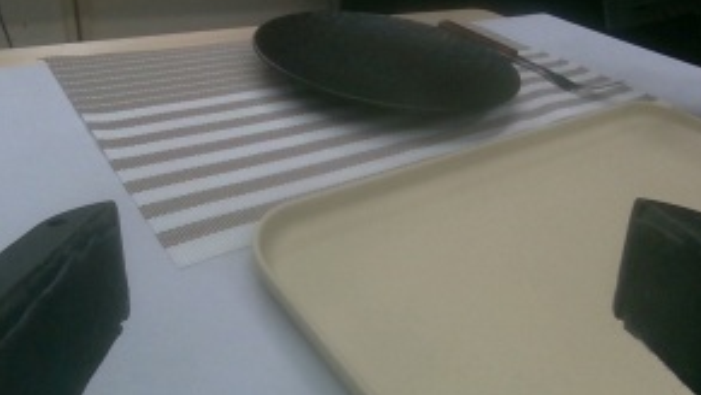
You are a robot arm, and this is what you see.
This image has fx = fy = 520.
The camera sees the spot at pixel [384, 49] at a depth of 17.9 inches.
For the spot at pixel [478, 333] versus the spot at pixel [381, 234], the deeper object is the spot at pixel [381, 234].
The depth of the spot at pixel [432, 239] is 10.0 inches.
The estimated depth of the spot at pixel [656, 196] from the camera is 12.7 inches.
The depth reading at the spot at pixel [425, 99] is 14.8 inches.
